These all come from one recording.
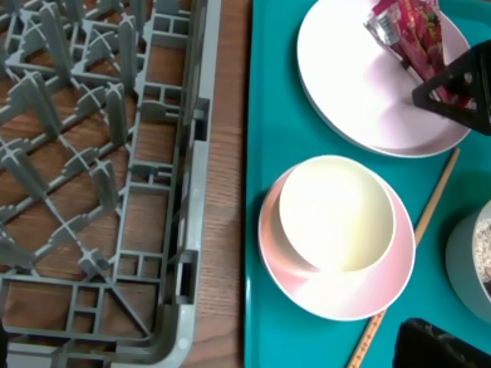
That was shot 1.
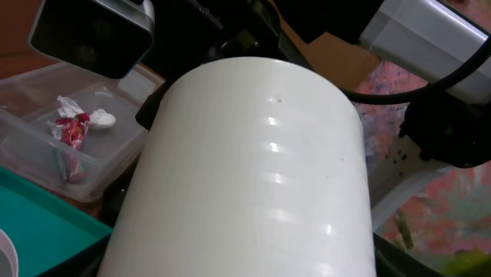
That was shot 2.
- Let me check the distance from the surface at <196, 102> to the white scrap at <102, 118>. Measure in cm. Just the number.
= 50.8
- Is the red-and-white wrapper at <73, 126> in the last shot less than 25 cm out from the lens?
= No
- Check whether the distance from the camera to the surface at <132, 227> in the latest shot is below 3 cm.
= No
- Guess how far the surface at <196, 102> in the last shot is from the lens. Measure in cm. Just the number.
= 6.9
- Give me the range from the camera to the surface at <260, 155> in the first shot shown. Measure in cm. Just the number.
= 35.7
